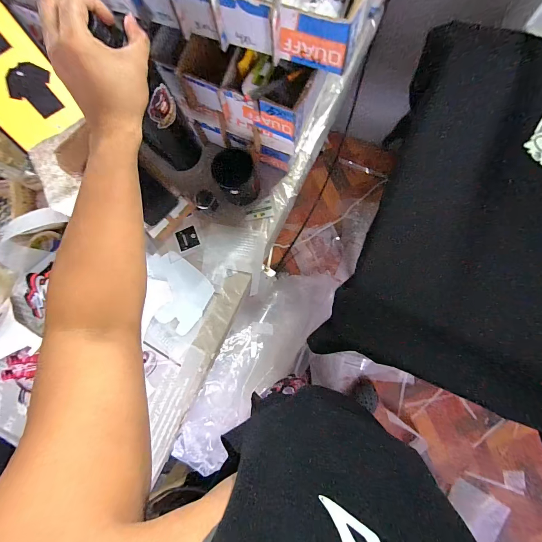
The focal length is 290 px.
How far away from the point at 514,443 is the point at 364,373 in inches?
25.61

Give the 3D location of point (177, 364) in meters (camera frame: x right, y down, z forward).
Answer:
(-0.195, 0.194, 0.613)

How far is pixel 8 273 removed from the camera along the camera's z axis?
66.5cm

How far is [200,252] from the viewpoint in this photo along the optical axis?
63.9cm

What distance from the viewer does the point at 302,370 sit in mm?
1080

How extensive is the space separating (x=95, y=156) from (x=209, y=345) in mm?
419

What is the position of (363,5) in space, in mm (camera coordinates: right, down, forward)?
(107, -306, 339)

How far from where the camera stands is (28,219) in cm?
63.5

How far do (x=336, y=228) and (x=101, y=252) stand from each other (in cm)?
124.7

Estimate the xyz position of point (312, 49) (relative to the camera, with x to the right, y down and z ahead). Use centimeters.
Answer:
(5.2, -27.7, 36.7)

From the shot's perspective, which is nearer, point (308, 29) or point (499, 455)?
point (308, 29)

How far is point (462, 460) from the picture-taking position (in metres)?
1.212

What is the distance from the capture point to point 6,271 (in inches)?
26.03

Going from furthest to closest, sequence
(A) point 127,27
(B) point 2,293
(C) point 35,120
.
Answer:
(B) point 2,293, (C) point 35,120, (A) point 127,27

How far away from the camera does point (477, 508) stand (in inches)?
50.52

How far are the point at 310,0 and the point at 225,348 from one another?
2.323 feet

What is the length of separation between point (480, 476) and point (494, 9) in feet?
5.502

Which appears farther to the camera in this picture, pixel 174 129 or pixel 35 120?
pixel 35 120

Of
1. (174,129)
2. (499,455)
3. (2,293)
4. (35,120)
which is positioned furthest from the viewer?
(499,455)

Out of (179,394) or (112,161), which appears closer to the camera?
(112,161)

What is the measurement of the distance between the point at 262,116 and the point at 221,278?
0.321 metres

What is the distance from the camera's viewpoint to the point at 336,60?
1.205ft

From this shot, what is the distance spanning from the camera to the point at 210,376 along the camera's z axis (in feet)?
2.432
